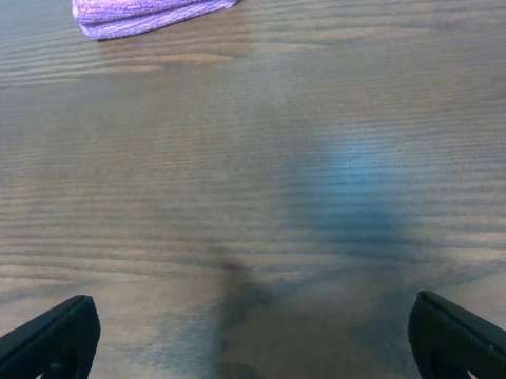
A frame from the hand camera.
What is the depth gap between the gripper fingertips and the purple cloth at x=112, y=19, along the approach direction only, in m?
Close to 0.267 meters.
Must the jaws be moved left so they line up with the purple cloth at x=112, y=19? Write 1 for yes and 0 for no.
1
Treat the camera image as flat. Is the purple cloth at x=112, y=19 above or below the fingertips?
In the camera image, the purple cloth at x=112, y=19 is above the fingertips.
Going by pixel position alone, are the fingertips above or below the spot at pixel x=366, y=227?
In the image, the fingertips are below the spot at pixel x=366, y=227.
